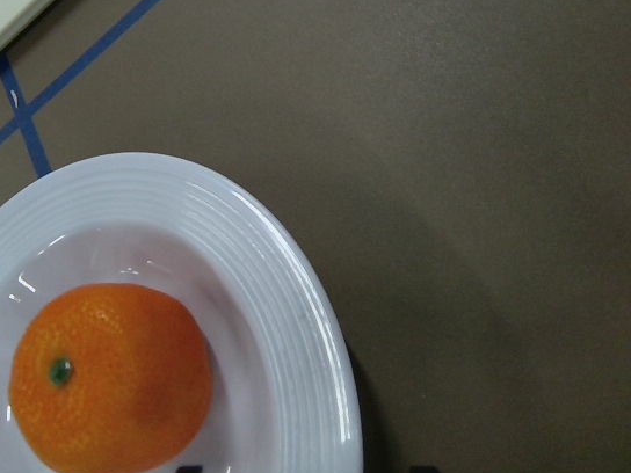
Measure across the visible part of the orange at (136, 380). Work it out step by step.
True size ≈ 6.7 cm
Edges: (11, 380), (211, 380)
Apparent size = 211 − 11 = 200 px
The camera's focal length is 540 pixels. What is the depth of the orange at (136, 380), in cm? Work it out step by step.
Distance = focal length × true size / apparent size = 540 × 6.7 / 200 = 18.1 cm
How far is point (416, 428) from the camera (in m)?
0.185
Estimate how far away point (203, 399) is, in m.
0.189
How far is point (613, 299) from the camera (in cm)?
17.2
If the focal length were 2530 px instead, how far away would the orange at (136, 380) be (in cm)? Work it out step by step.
Distance = focal length × true size / apparent size = 2530 × 6.7 / 200 = 84.8 cm
